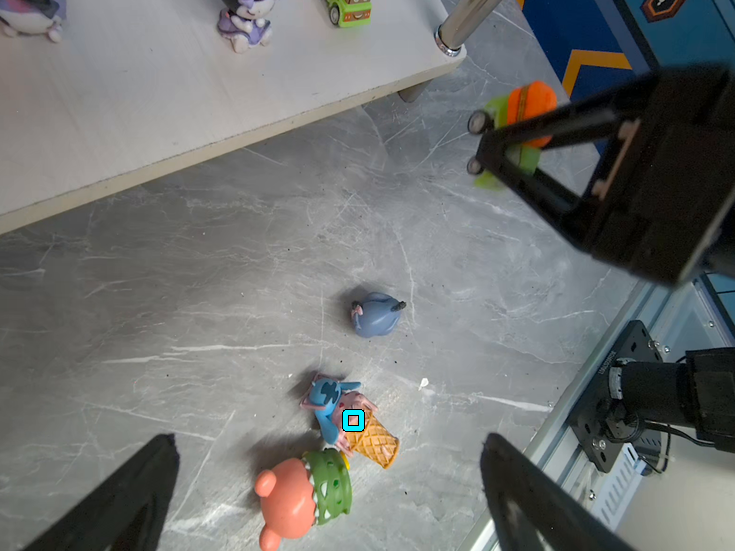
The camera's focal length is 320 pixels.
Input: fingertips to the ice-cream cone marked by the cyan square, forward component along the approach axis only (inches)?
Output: That'd be 3.7 inches.
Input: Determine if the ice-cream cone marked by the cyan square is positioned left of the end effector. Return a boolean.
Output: False
